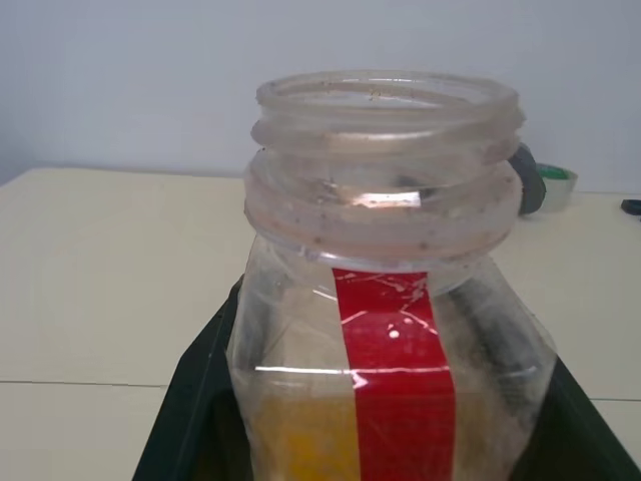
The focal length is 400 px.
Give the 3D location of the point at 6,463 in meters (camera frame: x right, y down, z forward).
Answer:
(-0.160, 0.110, 0.196)

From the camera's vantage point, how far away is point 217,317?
75 millimetres

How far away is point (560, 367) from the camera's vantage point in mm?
70

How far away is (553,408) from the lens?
6.7cm

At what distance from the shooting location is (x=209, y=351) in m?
0.069

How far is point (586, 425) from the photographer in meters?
0.063

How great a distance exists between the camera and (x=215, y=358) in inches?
2.64

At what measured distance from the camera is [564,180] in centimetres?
51.8

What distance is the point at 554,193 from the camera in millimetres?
518

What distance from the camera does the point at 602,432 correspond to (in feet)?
0.203
